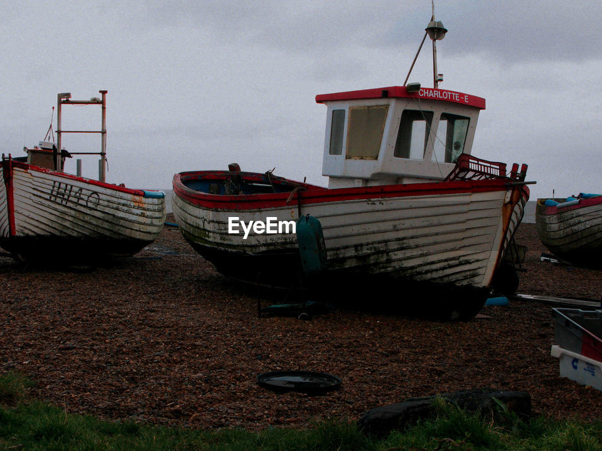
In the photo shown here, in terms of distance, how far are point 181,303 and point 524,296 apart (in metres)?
5.14

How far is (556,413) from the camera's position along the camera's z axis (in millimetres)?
4252

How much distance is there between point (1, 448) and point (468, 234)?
5.13 m

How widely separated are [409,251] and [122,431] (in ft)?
14.2

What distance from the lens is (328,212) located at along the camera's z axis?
7641 millimetres

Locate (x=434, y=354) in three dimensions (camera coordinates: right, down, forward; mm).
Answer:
(1287, 1250, 6021)

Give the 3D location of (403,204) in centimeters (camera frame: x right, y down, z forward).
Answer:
(117, -24, 711)

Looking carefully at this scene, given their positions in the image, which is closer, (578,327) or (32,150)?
(578,327)

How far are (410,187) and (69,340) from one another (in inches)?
151

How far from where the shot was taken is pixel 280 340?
6335 millimetres

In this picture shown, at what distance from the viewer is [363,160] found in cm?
876

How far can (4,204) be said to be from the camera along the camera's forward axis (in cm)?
1021

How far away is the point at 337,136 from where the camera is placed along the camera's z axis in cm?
928

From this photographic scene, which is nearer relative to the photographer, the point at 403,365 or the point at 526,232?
the point at 403,365

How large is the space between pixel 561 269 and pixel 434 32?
740 cm

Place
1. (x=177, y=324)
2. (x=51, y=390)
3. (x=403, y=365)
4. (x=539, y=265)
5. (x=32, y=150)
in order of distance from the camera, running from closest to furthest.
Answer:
(x=51, y=390)
(x=403, y=365)
(x=177, y=324)
(x=32, y=150)
(x=539, y=265)

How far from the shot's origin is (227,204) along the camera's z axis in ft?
29.9

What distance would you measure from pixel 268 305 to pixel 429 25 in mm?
4904

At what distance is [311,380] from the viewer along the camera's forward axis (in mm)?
4979

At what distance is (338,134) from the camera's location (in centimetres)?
928

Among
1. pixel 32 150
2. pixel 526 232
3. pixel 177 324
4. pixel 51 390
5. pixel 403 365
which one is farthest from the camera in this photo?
pixel 526 232

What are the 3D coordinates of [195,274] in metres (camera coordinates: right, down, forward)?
(-1.90, 0.89, 11.48)
